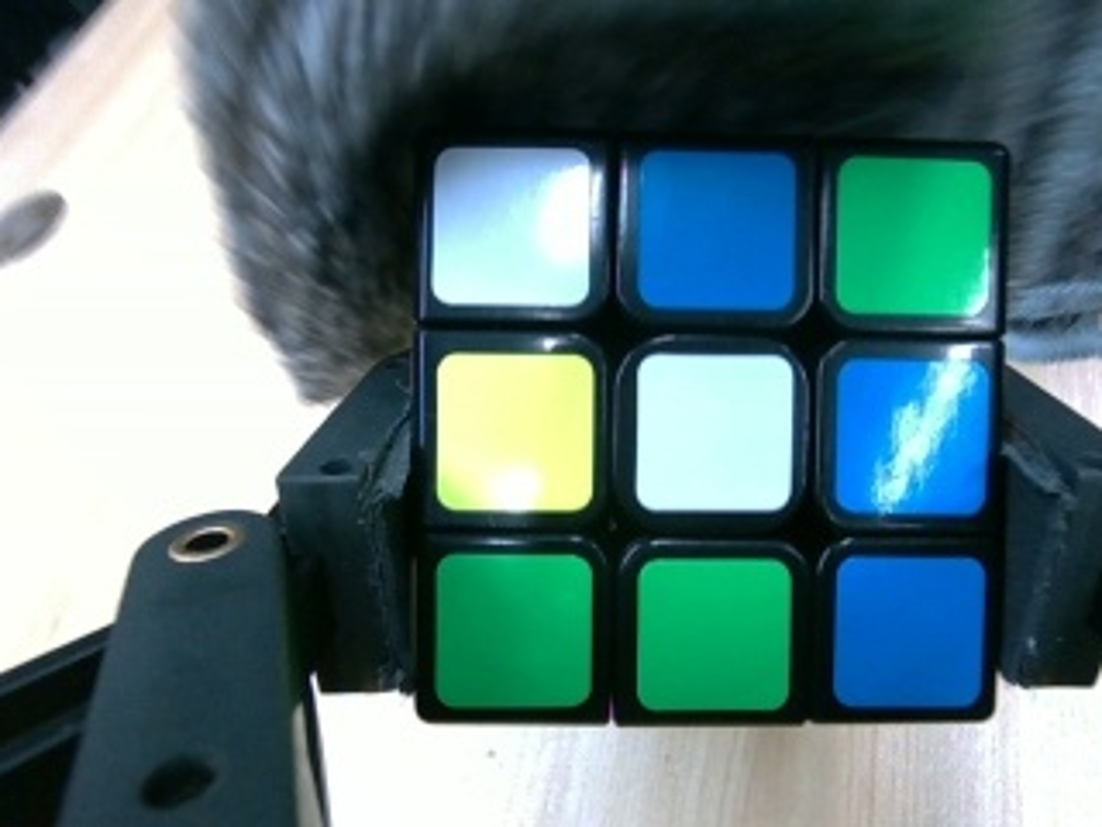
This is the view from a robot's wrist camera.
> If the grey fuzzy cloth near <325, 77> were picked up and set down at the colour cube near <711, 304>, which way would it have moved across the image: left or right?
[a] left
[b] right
b
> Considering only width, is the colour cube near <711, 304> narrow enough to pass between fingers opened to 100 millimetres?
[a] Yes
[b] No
a
